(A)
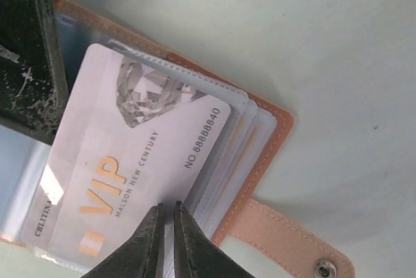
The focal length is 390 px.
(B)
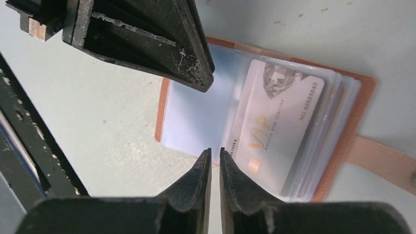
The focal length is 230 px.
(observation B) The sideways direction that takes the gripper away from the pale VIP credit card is left.
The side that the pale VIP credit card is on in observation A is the left.
